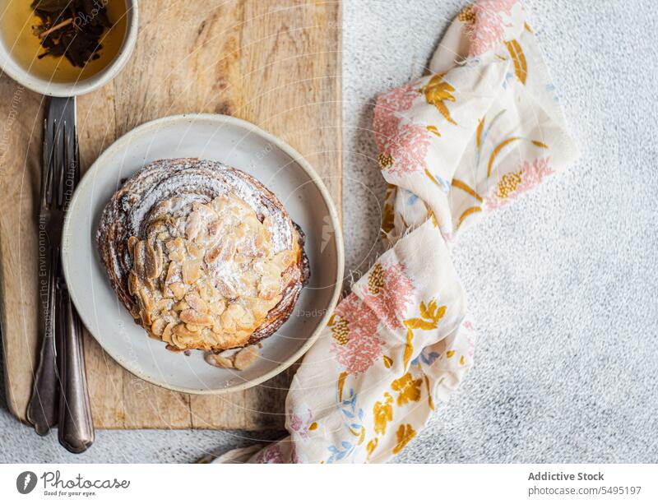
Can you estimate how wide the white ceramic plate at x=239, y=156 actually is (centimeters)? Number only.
16.8
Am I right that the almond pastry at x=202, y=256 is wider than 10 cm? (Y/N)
Y
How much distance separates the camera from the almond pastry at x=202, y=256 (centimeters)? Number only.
45.2
